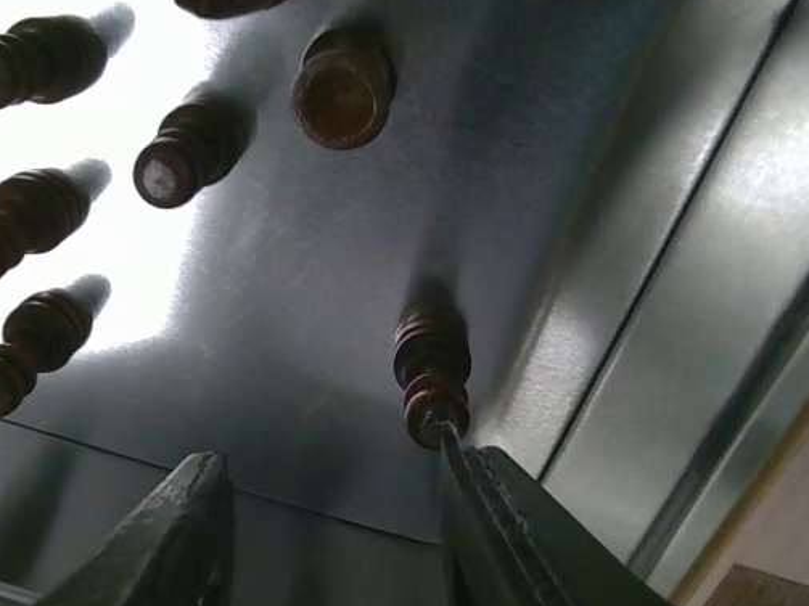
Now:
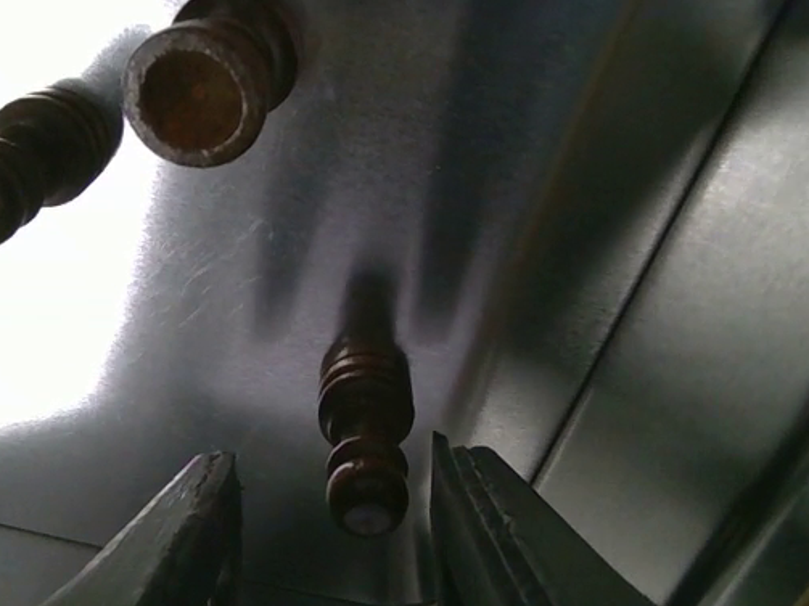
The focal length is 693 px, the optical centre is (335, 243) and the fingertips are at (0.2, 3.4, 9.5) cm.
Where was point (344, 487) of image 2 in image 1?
[419, 408]
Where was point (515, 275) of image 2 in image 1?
[556, 255]
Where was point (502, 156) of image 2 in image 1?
[548, 159]
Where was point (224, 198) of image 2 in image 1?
[329, 186]
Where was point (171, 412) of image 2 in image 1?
[270, 360]
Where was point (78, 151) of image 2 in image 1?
[227, 143]
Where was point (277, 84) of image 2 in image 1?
[388, 95]
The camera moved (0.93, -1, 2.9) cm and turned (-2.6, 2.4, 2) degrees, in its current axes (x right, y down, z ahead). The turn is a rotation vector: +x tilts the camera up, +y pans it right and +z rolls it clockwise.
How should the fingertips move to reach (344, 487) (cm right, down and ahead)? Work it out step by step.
Match in image 1: (419, 408)
Lens distortion: small
With the camera's turn undone = (419, 408) rotated by (2.6, -2.4, -2) degrees = (394, 372)
Parallax in y = 372 - 487 = -115 px
Pixels from centre = 372 - 243 = 129 px
Depth = (focal length · move down - pixels from centre · move ahead) / parallax = (693 · (-1) - 129 · 2.9) / (-115) = (-693 - 374.1) / (-115) = -1067.1 / (-115) = 9.3 cm
Right of the camera = (x - centre x) · depth / focal length = (344 - 335) · 9.3 / 693 = 0.1 cm
Down from the camera = (y - centre y) · depth / focal length = (487 - 243) · 9.3 / 693 = 3.3 cm
From the fingertips = (right, down, depth) - fingertips = (0.1, 3.3, 9.3) - (0.2, 3.4, 9.5) = (-0.1, -0.1, -0.2) cm
Between the fingers? yes
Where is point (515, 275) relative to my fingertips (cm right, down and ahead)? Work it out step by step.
Match in image 1: (556, 255)
Lens distortion: small
With the camera's turn undone = (556, 255) rotated by (2.6, -2.4, -2) degrees = (524, 216)
Parallax in y = 216 - 275 = -59 px
Pixels from centre = 216 - 243 = -27 px
Depth = (focal length · move down - pixels from centre · move ahead) / parallax = (693 · (-1) - (-27) · 2.9) / (-59) = (-693 - (-78.3)) / (-59) = -614.7 / (-59) = 10.4 cm
Right of the camera = (x - centre x) · depth / focal length = (515 - 335) · 10.4 / 693 = 2.7 cm
Down from the camera = (y - centre y) · depth / focal length = (275 - 243) · 10.4 / 693 = 0.5 cm
From the fingertips = (right, down, depth) - fingertips = (2.7, 0.5, 10.4) - (0.2, 3.4, 9.5) = (2.5, -2.9, 0.9) cm
Between the fingers? no
